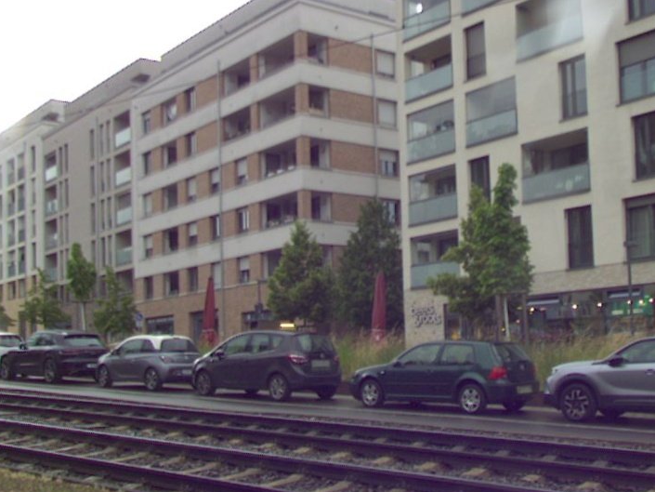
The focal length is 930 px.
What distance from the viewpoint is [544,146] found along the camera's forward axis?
126 feet

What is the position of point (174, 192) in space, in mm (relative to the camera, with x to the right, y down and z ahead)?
(-10586, -3551, 64865)

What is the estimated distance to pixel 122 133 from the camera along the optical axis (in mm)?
71651

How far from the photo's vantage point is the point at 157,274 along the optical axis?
210 feet

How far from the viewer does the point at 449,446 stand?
476 inches

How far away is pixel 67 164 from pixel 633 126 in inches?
2170

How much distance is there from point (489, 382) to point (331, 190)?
114 ft

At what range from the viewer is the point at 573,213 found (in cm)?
3612

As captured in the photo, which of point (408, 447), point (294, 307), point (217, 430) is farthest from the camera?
point (294, 307)

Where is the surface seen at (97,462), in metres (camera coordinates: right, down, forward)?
(-2.71, 2.48, 10.85)

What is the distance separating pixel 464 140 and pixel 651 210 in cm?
990

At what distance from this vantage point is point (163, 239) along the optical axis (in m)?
63.9

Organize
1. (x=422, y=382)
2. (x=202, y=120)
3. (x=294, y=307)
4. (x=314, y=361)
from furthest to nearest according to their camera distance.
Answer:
(x=202, y=120), (x=294, y=307), (x=314, y=361), (x=422, y=382)

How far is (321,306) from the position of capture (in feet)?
123

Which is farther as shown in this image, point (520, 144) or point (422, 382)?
point (520, 144)

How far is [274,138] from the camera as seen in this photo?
53000mm

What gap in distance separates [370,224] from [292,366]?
93.5 ft

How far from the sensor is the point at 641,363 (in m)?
15.7

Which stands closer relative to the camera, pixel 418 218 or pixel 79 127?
pixel 418 218

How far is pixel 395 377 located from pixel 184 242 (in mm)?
43700

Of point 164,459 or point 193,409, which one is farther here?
point 193,409

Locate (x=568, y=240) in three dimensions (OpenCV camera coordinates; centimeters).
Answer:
(942, -19, 3611)

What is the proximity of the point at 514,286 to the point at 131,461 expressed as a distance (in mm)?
12896
